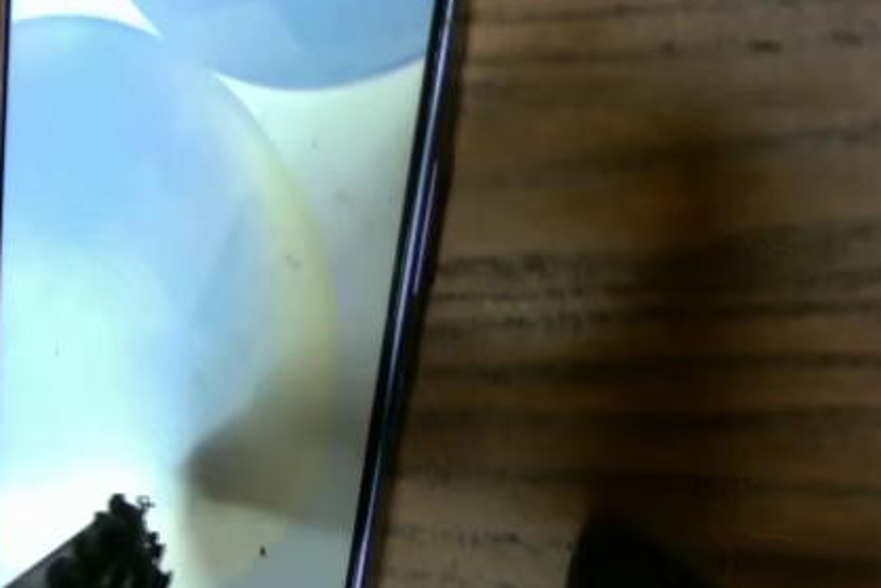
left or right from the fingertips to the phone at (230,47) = left
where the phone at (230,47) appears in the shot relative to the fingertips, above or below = above
